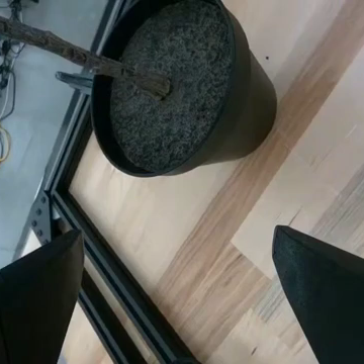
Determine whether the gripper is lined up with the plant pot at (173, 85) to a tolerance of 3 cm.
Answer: No.
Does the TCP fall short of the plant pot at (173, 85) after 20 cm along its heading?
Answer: No.
